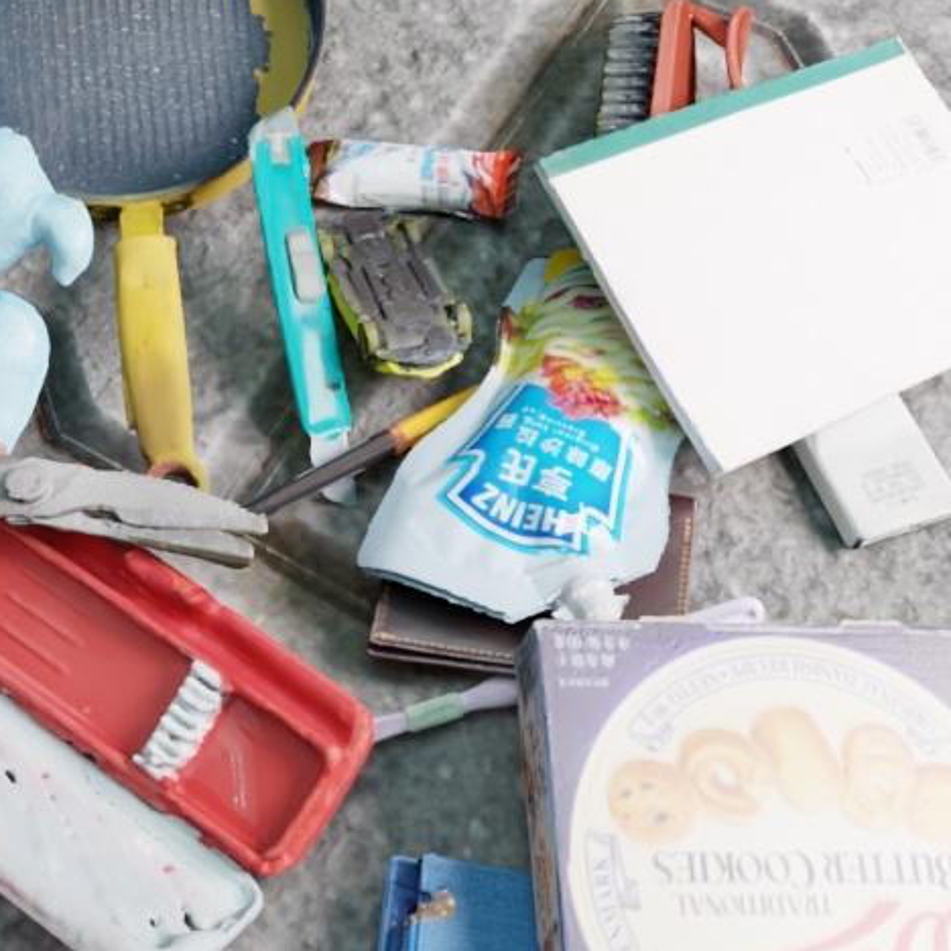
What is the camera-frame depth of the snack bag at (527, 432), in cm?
76.2
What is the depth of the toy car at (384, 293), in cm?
81.8
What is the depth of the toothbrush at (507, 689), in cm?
73.3
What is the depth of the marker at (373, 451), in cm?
78.1
